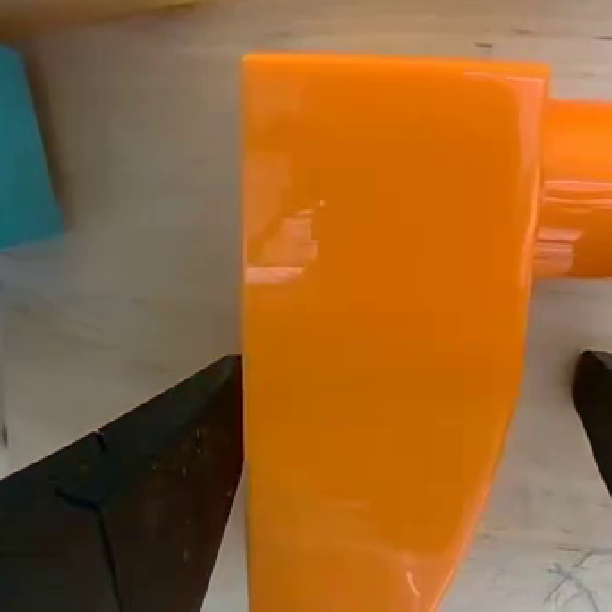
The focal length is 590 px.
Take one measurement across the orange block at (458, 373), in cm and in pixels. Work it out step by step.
Real size ≈ 6.8 cm
Endpoints: (458, 61), (458, 564)
Size in pixels = 564 - 61 = 503 px
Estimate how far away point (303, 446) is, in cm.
8.0
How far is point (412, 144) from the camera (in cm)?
7.2
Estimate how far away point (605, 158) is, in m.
0.075
